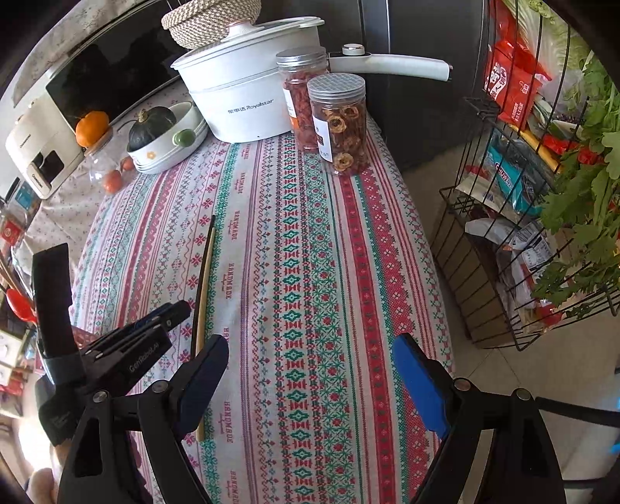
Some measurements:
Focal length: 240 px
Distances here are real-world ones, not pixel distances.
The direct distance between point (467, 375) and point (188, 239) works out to 23 inches.
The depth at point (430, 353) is 7 inches.
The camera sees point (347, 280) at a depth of 8 inches.
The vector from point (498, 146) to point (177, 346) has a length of 17 inches.
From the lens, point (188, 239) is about 11 inches away.
